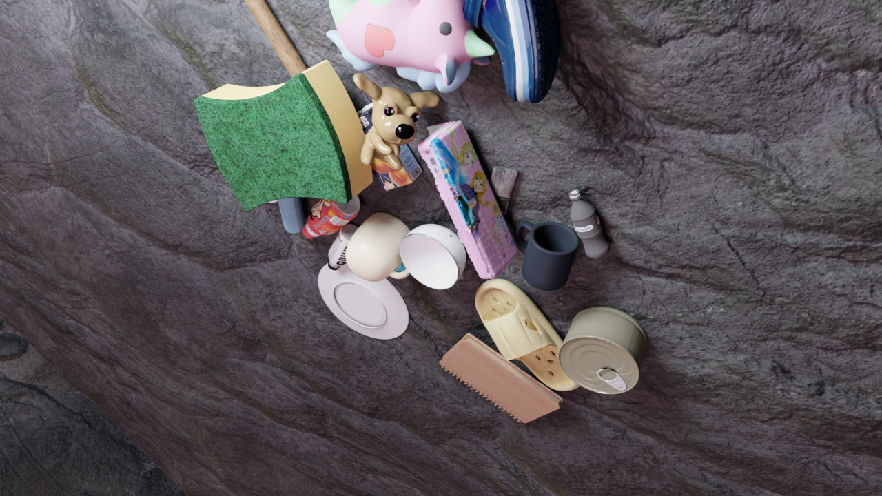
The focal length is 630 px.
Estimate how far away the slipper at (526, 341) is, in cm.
109.2
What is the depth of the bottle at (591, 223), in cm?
90.1
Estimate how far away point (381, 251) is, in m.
1.038
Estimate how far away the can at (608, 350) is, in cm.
101.6
